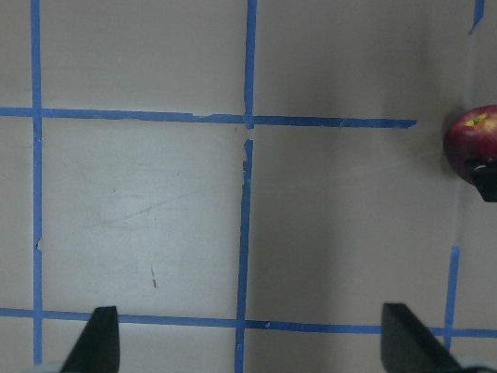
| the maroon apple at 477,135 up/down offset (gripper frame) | 5 cm up |
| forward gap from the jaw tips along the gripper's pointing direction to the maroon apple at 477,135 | 26 cm |
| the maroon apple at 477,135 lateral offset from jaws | 24 cm to the right |
